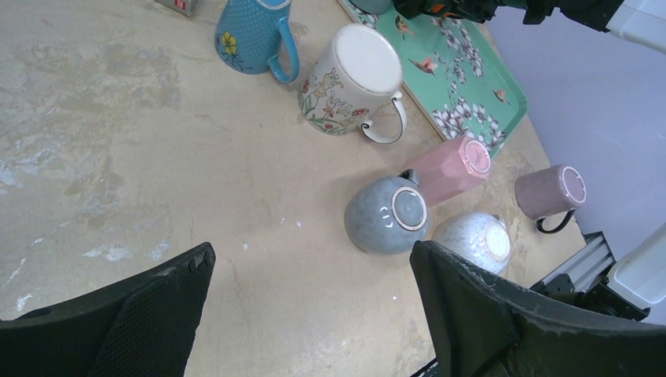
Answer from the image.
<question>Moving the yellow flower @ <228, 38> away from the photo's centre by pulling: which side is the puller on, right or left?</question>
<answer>Left.</answer>
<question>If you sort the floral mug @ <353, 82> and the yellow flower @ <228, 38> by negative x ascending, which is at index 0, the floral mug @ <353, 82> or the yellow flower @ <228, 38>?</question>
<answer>The floral mug.</answer>
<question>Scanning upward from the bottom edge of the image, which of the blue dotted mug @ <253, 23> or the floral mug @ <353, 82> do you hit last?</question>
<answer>The blue dotted mug.</answer>
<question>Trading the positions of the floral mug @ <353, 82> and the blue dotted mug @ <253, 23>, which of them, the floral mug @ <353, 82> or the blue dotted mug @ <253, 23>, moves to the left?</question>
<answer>The floral mug.</answer>
